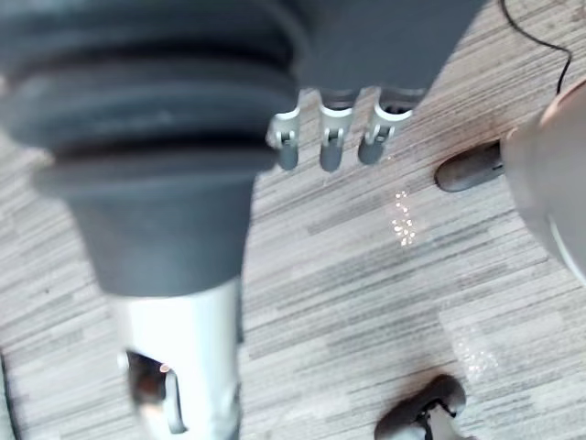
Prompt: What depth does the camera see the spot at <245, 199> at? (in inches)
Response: 2.4 in.

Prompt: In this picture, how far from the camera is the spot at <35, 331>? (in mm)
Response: 693 mm.

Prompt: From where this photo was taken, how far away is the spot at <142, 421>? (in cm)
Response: 6.3 cm.

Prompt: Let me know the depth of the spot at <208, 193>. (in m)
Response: 0.052 m.

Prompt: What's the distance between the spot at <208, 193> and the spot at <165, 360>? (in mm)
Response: 39 mm.

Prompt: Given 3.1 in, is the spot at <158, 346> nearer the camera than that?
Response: Yes.

